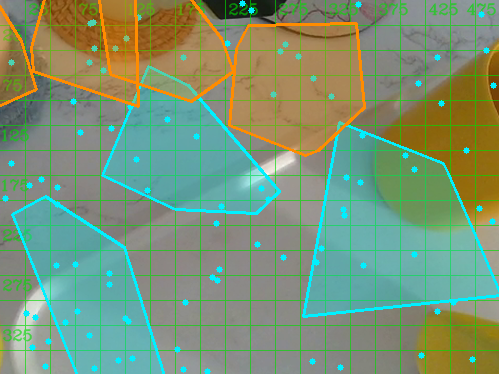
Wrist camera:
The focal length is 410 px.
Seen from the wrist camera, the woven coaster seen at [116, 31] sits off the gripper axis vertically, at 3.8 centimeters up.
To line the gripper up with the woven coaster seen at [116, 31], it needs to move 6.2 centimeters left.
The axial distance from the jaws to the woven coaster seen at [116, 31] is 21.8 centimeters.
